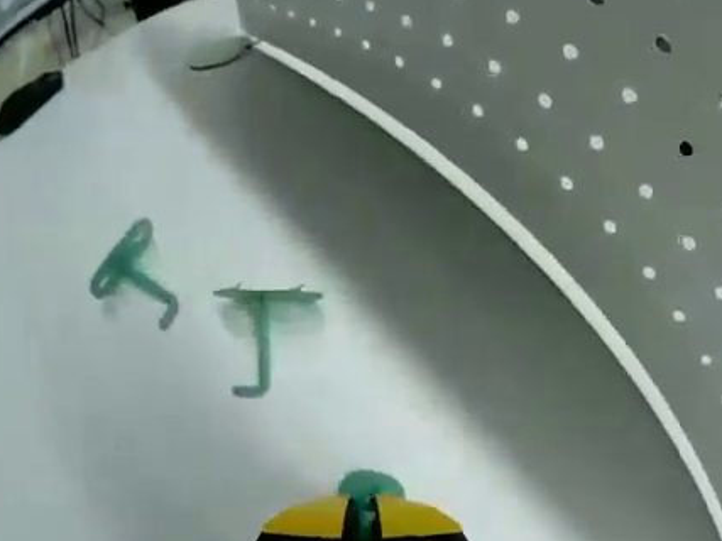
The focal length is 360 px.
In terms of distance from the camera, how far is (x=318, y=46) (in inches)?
8.05

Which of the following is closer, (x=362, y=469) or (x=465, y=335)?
(x=362, y=469)

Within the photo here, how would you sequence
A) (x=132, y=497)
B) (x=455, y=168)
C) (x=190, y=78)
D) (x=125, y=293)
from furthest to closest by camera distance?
(x=190, y=78) → (x=455, y=168) → (x=125, y=293) → (x=132, y=497)

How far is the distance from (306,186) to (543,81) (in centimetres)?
12.3

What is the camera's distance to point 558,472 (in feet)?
0.39

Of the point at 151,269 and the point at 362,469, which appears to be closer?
the point at 362,469

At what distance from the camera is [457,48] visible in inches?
5.25

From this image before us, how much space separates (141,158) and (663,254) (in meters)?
0.28

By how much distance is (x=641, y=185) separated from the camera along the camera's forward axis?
101 mm

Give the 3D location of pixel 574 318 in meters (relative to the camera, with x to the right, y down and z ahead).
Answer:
(0.107, 0.020, 0.156)

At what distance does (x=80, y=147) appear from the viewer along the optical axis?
7.96 inches

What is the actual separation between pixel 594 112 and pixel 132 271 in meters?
0.21

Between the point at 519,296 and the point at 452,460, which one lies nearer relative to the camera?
the point at 452,460

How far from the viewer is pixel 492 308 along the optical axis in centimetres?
15.5

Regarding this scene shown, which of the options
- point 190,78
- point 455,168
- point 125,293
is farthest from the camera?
point 190,78

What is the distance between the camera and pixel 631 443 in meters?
0.13

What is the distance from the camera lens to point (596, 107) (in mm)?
100

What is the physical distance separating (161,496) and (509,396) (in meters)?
0.15

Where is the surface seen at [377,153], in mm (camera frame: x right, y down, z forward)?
(9, -67, 197)

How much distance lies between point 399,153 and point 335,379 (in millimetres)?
131

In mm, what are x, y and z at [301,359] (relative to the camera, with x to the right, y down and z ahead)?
(-24, 35, 139)

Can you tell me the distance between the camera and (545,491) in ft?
0.38

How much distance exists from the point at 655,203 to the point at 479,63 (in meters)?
0.09
